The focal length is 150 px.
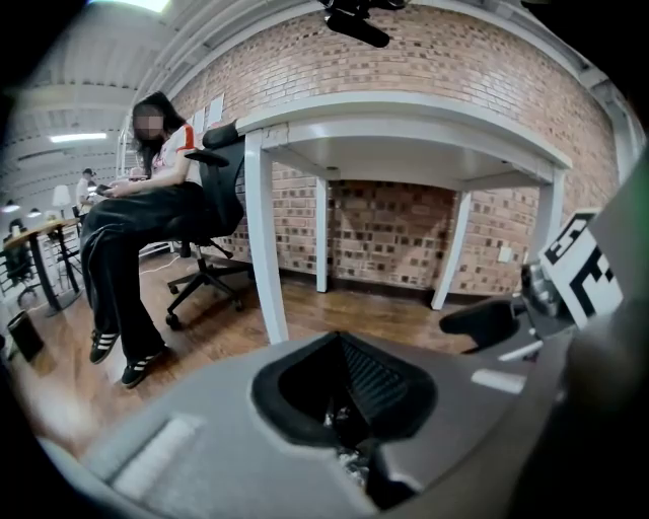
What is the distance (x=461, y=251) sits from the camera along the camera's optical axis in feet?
2.274

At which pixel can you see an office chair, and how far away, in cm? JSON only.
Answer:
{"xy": [208, 219], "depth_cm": 62.2}

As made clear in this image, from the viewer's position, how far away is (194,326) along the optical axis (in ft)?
1.814

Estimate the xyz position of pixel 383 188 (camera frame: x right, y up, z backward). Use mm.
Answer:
(277, 351, -734)

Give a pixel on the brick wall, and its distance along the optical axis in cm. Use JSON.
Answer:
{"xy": [385, 233], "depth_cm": 79.8}

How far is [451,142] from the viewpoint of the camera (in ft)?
0.612

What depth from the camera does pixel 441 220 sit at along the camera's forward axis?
69.2cm

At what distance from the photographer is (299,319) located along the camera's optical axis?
0.692 meters

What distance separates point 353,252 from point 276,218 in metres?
0.547

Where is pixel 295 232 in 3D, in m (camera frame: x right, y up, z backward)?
(-0.221, 0.145, -0.949)

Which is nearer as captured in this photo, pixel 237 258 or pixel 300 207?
pixel 300 207

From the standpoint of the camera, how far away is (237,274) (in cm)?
109.4

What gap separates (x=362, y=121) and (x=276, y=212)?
839 millimetres

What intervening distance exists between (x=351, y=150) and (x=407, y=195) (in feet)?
1.700

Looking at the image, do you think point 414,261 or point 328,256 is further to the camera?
point 328,256

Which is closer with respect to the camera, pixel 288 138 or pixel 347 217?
pixel 288 138

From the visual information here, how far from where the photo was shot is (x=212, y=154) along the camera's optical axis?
1.558 feet

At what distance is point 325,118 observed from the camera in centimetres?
23.3

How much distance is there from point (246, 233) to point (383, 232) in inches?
37.89
